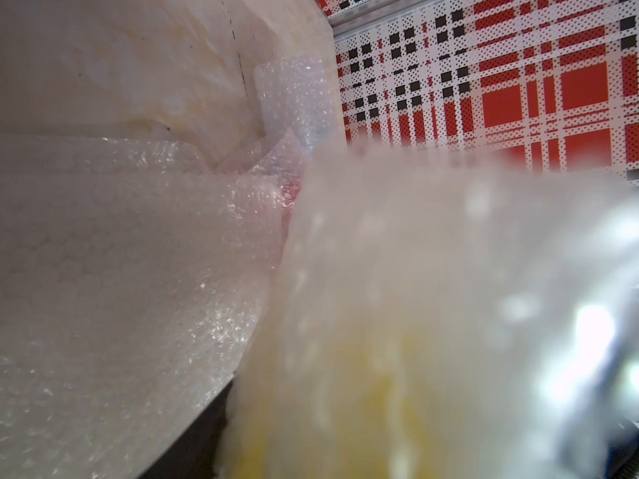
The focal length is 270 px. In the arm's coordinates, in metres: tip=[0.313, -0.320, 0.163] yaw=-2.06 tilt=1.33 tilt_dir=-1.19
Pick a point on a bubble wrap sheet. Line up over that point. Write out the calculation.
Bubble wrap sheet: at (110, 273)
Where the gripper would land: (89, 376)
Offset right in the image: about -0.005 m, after correcting for the viewing angle (in raw pixels, the point is right of the landing spot)
Offset up in the image: about 0.050 m
Image right, in the arm's axes = (cos(yaw), sin(yaw)) = (cos(-2.06), sin(-2.06)) = (-0.470, -0.883)
Image up, in the arm's axes = (-sin(yaw), cos(yaw)) = (0.883, -0.470)
Move = offset right * image right + offset up * image up = -0.005 * (-0.470, -0.883) + 0.050 * (0.883, -0.470) = (0.046, -0.019) m
Target = tip + move = (0.313, -0.320) + (0.046, -0.019) = (0.359, -0.339) m
Distance to move = sqrt(0.046^2 + (-0.019)^2) = 0.050 m
Lined up before the move (within 0.02 m)? 0.050 >= 0.02, so no
